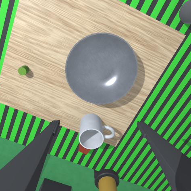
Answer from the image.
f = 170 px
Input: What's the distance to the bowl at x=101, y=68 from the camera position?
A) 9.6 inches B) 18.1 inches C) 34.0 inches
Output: B)
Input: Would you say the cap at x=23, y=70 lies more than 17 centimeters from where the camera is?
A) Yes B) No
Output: A)
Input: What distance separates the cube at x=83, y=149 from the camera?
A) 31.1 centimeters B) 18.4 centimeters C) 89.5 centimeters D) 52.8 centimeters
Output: D)
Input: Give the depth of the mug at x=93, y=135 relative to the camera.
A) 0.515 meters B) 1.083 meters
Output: A)
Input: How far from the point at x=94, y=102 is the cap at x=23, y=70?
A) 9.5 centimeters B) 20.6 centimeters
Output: B)
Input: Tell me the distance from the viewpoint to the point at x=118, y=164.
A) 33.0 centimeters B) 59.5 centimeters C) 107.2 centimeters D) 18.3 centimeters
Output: B)
